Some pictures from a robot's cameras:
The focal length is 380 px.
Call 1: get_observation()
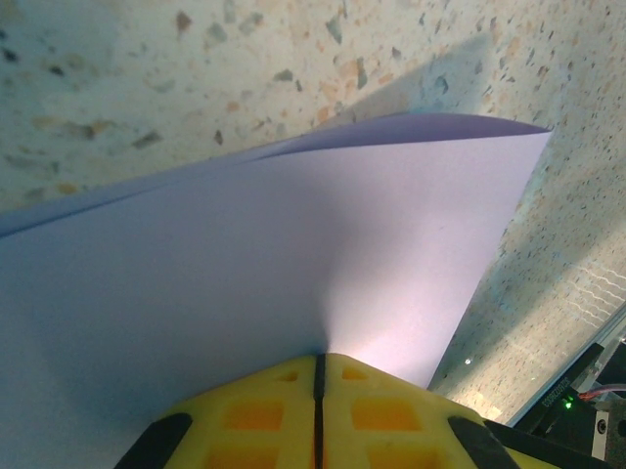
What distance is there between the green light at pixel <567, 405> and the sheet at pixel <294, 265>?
43.4 cm
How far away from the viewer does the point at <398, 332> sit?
10.5 cm
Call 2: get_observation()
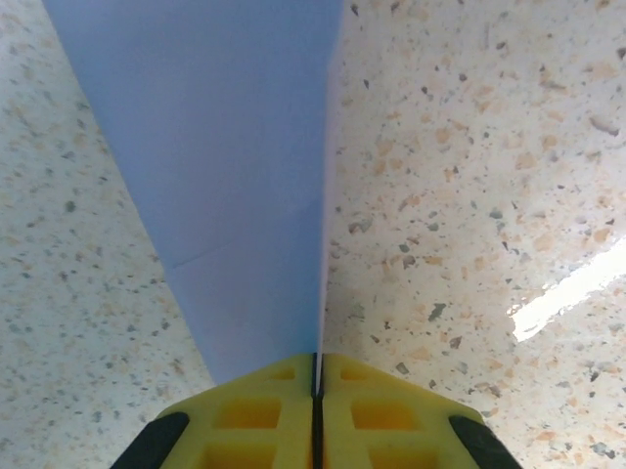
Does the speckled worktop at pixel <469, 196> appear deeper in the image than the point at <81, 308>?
no
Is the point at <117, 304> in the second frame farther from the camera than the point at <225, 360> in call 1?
yes
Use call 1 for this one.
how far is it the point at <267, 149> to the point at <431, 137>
3.4 cm
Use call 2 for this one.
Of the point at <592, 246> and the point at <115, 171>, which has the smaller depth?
the point at <592, 246>
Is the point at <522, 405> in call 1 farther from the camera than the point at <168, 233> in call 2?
yes
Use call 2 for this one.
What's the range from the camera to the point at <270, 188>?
9.9 cm
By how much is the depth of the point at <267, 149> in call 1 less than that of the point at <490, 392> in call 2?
3.9 cm
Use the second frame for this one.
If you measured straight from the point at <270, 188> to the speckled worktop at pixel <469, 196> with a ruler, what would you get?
4.9 cm
